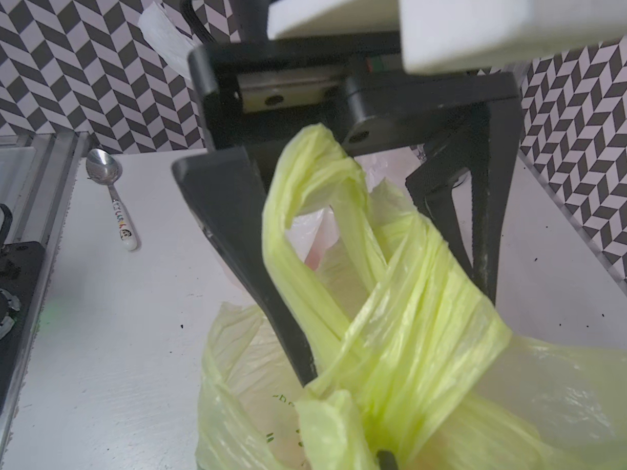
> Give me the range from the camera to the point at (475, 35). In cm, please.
5.2 cm
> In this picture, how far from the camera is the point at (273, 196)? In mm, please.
95 mm
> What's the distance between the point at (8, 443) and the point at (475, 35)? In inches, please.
17.1 in
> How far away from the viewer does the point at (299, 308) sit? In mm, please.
97 mm
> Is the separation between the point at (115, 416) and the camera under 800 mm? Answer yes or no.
yes
